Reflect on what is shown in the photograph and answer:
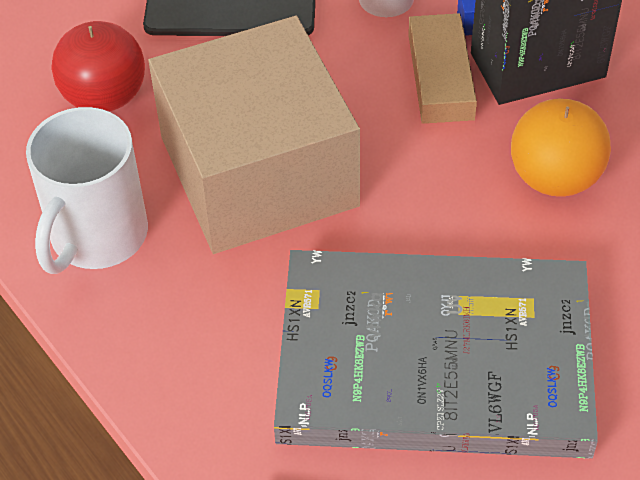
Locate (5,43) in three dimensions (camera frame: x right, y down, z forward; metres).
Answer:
(-0.269, -0.168, 1.197)

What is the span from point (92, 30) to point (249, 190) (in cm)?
20.5

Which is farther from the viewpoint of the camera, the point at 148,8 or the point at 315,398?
the point at 148,8

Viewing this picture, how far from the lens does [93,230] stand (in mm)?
1014

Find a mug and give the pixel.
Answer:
[92,209]

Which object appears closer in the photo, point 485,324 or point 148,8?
point 485,324

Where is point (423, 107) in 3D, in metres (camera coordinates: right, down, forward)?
(0.083, -0.106, 1.115)

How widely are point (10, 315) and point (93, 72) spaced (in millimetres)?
957

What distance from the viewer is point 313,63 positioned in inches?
41.26

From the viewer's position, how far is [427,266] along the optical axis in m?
1.01

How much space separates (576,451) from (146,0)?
557 mm

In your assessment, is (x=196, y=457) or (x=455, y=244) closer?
(x=196, y=457)

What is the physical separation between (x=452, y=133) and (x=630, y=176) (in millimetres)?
144

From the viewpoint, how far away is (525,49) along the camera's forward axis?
3.601ft

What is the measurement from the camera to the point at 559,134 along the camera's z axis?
1.03 m

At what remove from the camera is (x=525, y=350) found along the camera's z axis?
970mm

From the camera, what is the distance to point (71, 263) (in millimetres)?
1053

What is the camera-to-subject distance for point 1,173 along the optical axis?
3.640 ft
